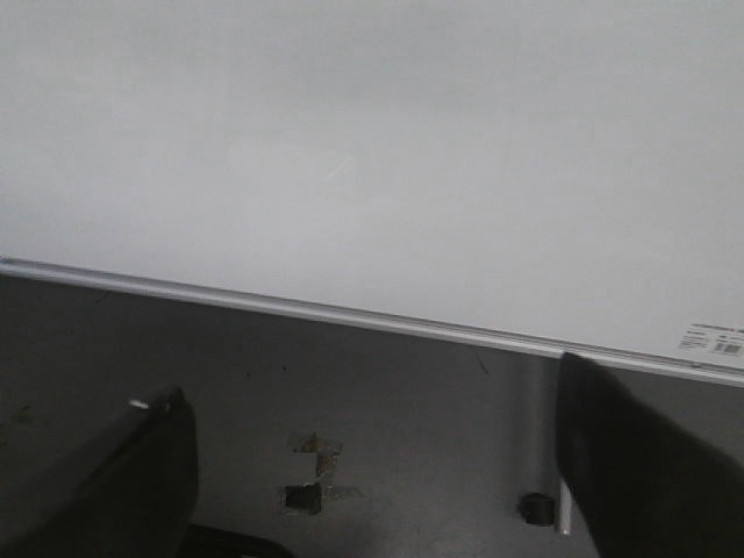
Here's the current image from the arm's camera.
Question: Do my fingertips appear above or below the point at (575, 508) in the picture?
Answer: The fingertips appear above the point at (575, 508) in the picture.

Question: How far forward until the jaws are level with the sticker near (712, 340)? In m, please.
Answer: Looks like 0.266 meters.

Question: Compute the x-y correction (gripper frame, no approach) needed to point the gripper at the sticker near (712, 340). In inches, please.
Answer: You'd move 9.3 inches right and 4.8 inches down.

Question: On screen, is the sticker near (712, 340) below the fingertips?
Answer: No.

